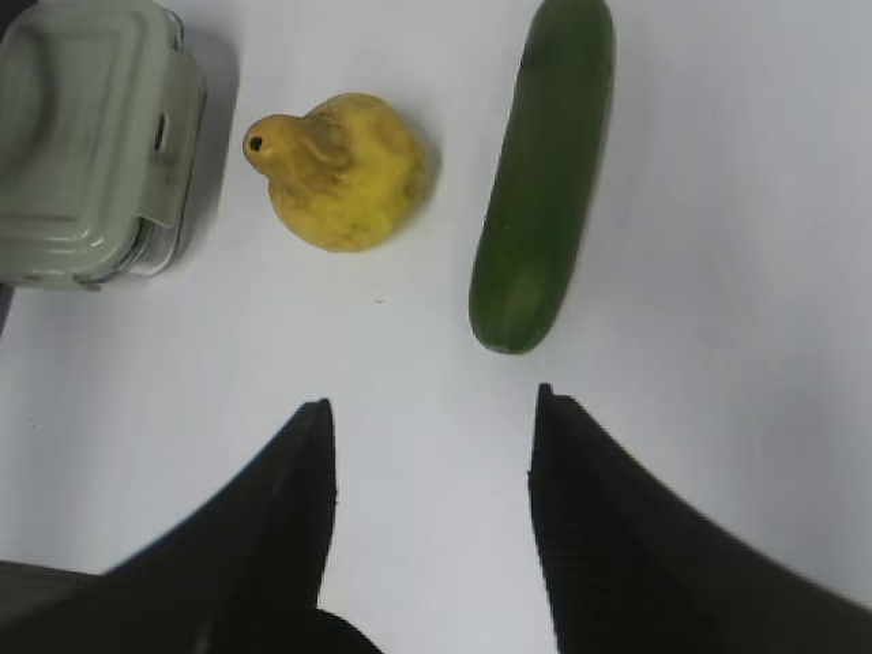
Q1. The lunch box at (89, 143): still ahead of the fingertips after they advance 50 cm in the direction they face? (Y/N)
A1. N

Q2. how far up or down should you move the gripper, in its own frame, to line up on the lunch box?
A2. up: 1.0 cm

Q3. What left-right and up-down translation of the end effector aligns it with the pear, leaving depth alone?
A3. left: 3.2 cm; up: 0.8 cm

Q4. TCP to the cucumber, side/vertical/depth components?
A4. right: 5.0 cm; up: 0.7 cm; forward: 18.3 cm

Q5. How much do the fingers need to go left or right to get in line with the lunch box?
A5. left: 15.6 cm

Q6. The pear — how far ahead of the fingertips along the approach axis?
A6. 18.0 cm

